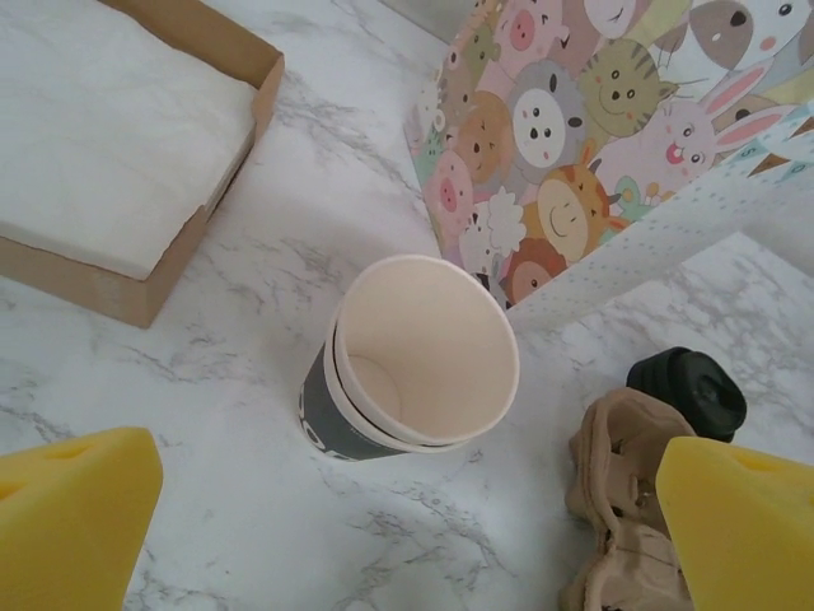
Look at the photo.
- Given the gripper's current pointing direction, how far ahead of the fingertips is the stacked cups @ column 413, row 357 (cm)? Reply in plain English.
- Projected onto the approach axis, the distance from the fingertips to the stacked cups @ column 413, row 357 comes to 16.8 cm.
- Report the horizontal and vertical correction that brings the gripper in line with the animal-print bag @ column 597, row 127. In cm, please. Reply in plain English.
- To line the gripper up with the animal-print bag @ column 597, row 127, it should move 10.0 cm to the right and 2.3 cm up.
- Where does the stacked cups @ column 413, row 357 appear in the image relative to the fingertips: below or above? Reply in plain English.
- In the image, the stacked cups @ column 413, row 357 is above the fingertips.
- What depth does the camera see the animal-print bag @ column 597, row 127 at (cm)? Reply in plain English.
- From where the picture was taken, the animal-print bag @ column 597, row 127 is about 27.1 cm away.
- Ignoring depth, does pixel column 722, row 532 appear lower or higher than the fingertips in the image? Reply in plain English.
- In the image, pixel column 722, row 532 appears lower than the fingertips.
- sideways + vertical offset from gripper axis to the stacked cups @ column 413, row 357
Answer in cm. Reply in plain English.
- In gripper coordinates, pointing the fingers straight at the stacked cups @ column 413, row 357 calls for a shift of 0.1 cm to the right and 9.7 cm down.
